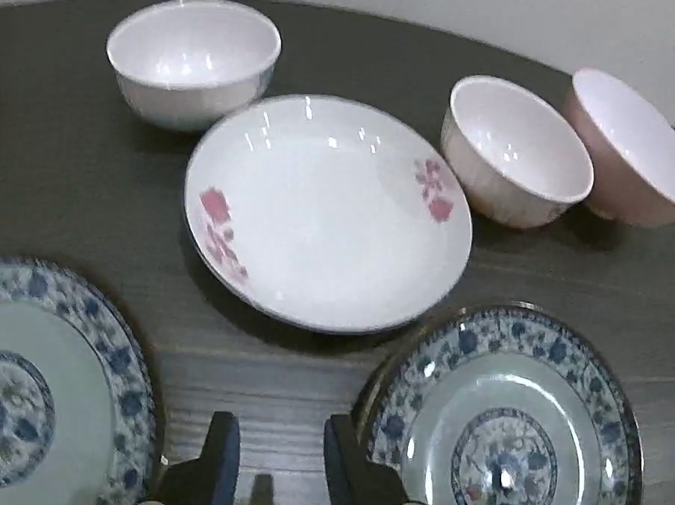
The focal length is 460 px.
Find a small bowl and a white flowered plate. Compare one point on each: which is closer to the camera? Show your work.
Small bowl: at (189, 62), depth ≈ 32.7 cm
White flowered plate: at (318, 207), depth ≈ 29.5 cm
Compare the depths: 29.5 < 32.7
Closer to the camera: white flowered plate
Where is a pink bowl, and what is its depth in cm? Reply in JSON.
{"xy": [629, 173], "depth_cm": 24.9}
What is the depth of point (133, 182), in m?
0.294
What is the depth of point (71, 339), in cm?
23.2
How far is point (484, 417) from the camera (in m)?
0.239
